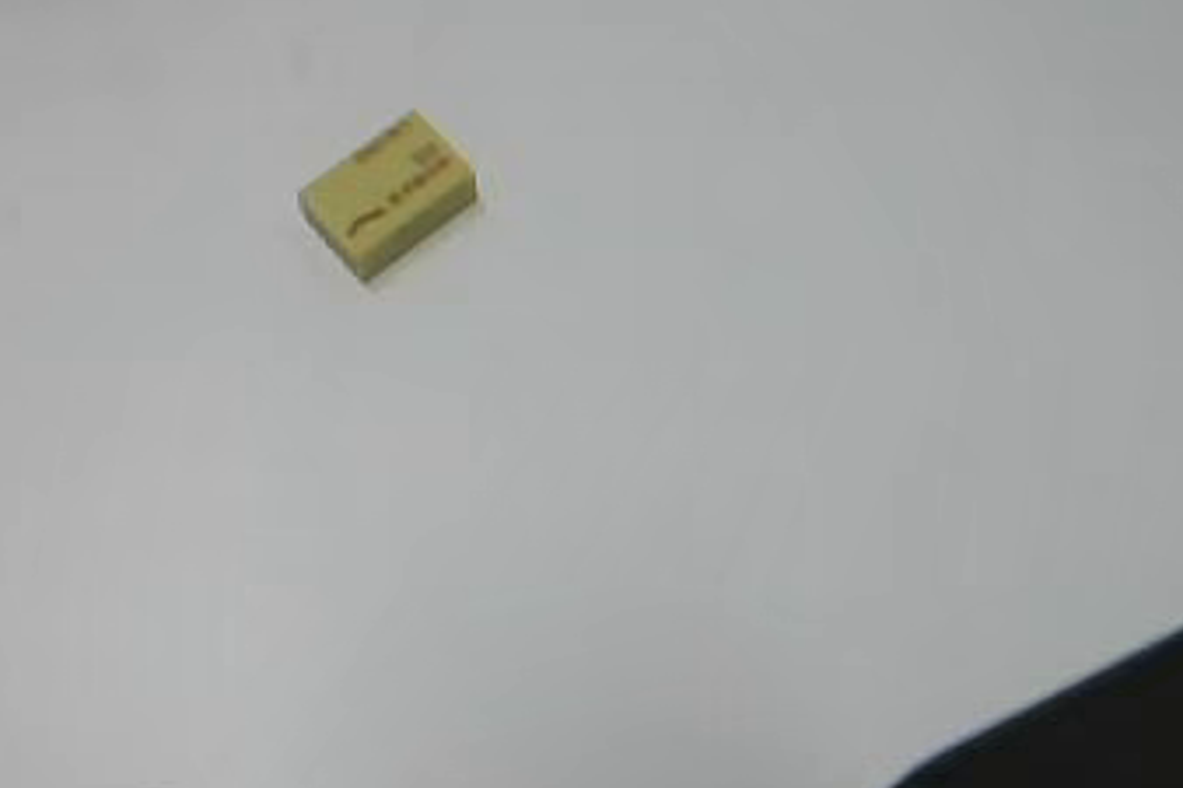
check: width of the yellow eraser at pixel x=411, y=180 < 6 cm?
yes
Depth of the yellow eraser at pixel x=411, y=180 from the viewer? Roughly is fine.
Its depth is about 36 cm.
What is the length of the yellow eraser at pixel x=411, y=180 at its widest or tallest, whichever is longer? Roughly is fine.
close to 3 cm
